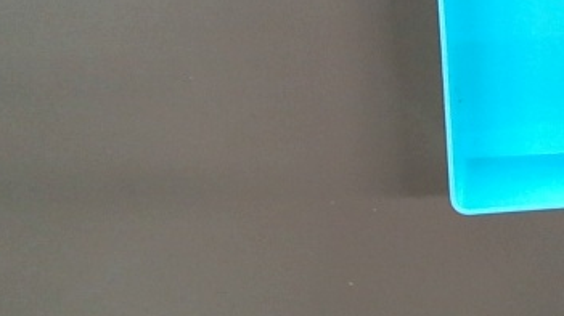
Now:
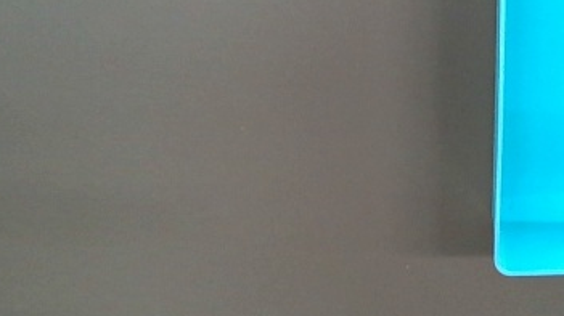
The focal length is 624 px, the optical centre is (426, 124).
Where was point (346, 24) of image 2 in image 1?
out of view
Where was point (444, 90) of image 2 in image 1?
[395, 24]
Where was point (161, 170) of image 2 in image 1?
[114, 126]
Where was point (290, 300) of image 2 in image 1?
[259, 249]
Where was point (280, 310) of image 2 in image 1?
[251, 259]
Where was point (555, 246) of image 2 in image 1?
[519, 181]
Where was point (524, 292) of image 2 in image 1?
[497, 229]
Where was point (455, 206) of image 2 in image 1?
[418, 145]
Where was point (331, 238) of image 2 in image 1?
[294, 185]
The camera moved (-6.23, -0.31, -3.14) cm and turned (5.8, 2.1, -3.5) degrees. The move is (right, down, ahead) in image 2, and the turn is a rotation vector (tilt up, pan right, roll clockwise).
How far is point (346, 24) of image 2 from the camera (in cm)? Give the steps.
Same point in image 1: out of view, so can't triangulate
Depth ~ 59.4 cm
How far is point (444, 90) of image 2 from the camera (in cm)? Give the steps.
Same point in image 1: (395, 24)
Lens distortion: small
Corrected for the turn = (395, 24) rotated by (-5.8, -2.1, 3.5) degrees = (377, 85)
Shift in x = 377 - 444 = -67 px
Pixels from centre = 377 - 426 = -49 px
Depth = (focal length * move right - pixels from centre * move ahead) / shift = (624 * (-6.23) - (-49) * (-3.14)) / (-67) = (-3887.52 - 153.86) / (-67) = -4041.38 / (-67) = 60.3 cm
